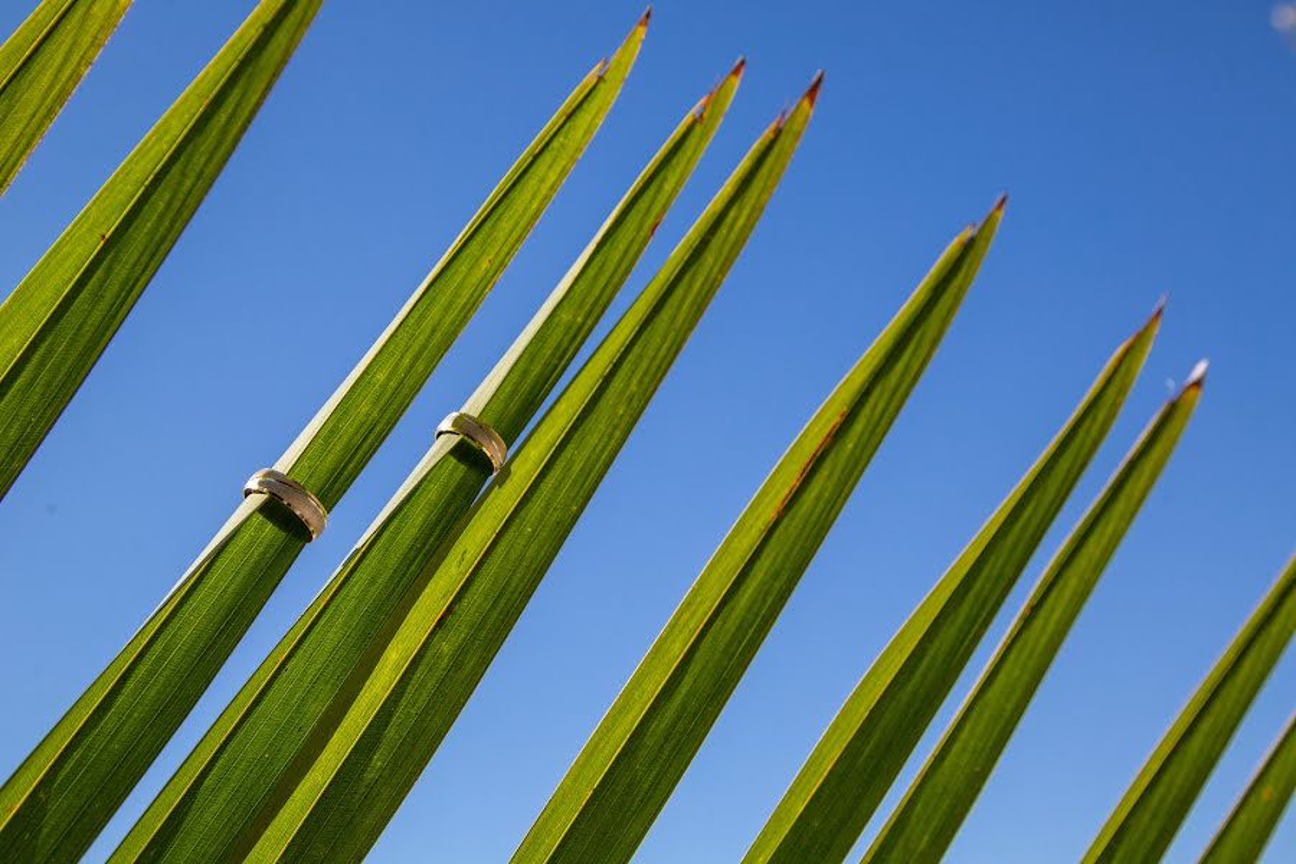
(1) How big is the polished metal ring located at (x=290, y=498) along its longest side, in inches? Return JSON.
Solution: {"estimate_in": 0.8}
